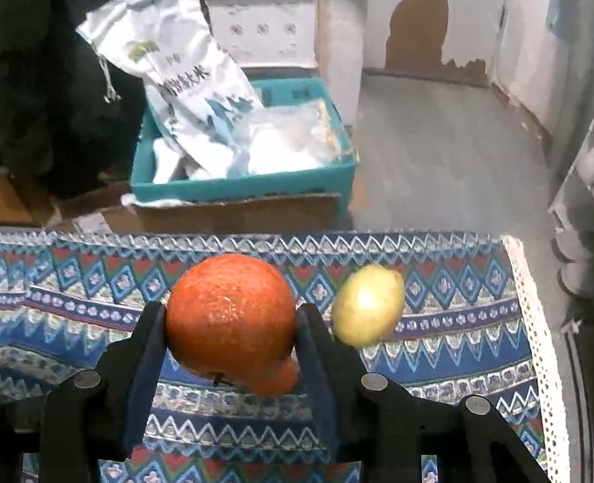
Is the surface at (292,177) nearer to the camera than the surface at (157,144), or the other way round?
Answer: the surface at (292,177)
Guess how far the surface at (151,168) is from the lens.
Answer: 57.9 cm
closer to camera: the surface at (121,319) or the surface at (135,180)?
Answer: the surface at (121,319)
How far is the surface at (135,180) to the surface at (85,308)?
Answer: 23.7 cm
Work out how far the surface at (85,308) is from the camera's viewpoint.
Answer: 34.1 cm
